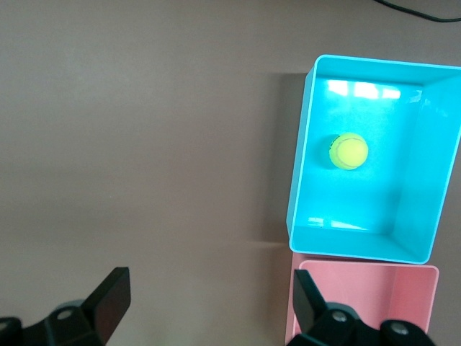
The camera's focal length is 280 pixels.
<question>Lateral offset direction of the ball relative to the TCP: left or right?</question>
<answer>Confirmed: right.</answer>
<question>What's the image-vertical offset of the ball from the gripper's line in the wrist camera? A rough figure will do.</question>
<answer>Offset is 0.06 meters up.</answer>
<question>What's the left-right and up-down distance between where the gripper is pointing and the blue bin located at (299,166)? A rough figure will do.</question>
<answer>Approximately 0.13 meters right and 0.04 meters up.</answer>
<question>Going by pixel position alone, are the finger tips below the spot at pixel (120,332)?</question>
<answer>No.</answer>
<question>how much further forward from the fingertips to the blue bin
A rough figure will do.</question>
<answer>Around 0.32 meters to go.</answer>
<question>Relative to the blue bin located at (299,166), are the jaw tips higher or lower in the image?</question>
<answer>In the image, the jaw tips appear lower than the blue bin located at (299,166).</answer>
